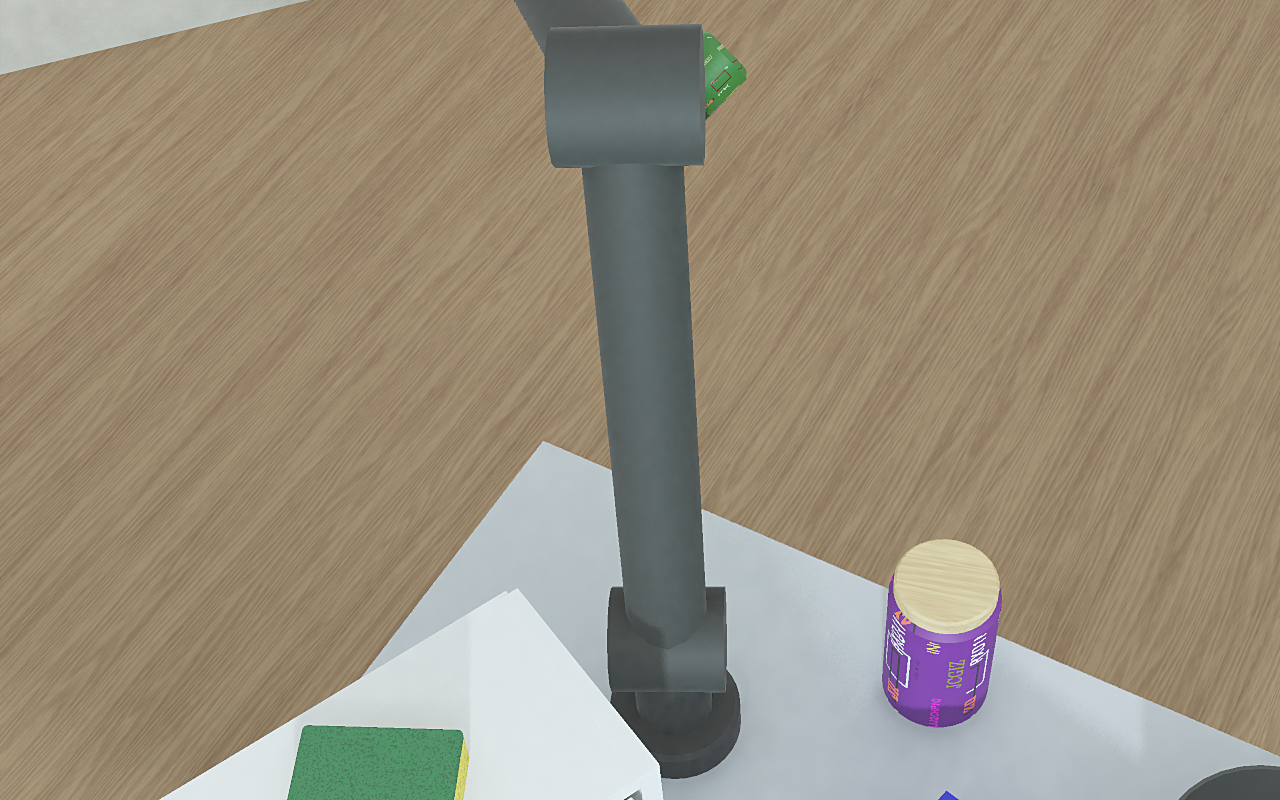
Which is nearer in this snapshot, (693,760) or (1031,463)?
(693,760)

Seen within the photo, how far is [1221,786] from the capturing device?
1303 millimetres

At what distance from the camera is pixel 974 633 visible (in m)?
1.333

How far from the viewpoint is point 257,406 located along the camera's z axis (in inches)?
110.73

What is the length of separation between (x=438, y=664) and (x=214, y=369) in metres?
1.727

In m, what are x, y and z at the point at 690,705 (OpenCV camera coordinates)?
(0.039, 0.236, 1.378)

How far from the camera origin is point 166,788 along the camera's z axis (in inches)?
94.01

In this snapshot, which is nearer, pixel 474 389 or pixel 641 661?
pixel 641 661

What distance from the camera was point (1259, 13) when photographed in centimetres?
326.7

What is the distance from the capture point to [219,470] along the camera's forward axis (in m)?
2.734

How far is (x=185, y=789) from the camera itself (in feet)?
3.926

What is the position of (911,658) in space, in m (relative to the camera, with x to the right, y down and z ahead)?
(0.208, 0.198, 1.366)

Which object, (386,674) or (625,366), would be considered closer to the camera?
(625,366)

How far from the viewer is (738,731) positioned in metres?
1.433

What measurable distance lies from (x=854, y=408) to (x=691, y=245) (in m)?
0.440

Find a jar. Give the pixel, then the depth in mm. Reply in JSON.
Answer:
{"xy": [940, 632], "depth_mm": 1329}

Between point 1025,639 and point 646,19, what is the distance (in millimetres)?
1490

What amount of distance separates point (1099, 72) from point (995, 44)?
0.196 m
